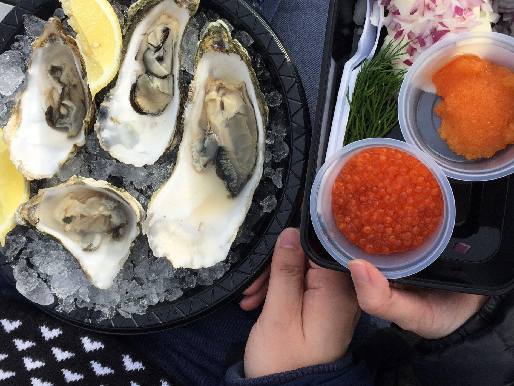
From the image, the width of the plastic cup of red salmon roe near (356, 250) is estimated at seven centimetres.
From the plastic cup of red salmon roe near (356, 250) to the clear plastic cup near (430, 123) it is nine centimetres.
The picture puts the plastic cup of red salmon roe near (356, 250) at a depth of twenty-eight centimetres.
